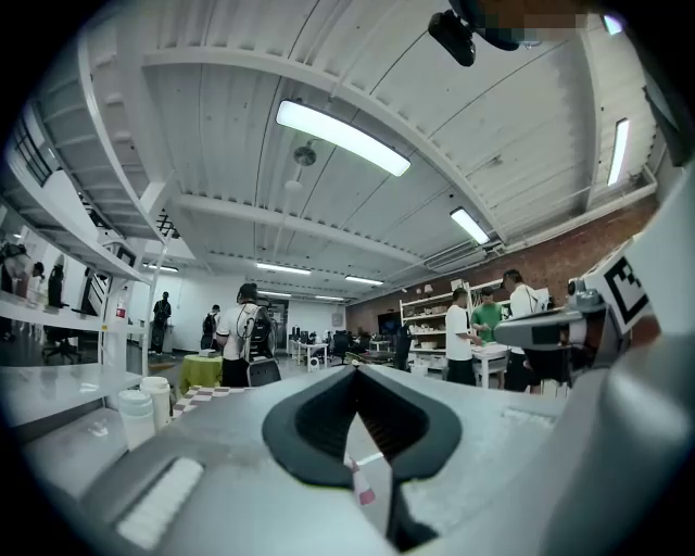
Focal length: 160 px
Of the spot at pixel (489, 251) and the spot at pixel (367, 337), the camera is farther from the spot at pixel (367, 337).
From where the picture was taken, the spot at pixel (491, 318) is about 1.9m away.
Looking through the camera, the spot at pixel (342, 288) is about 5.6m away.
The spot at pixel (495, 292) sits 2.8m from the camera.
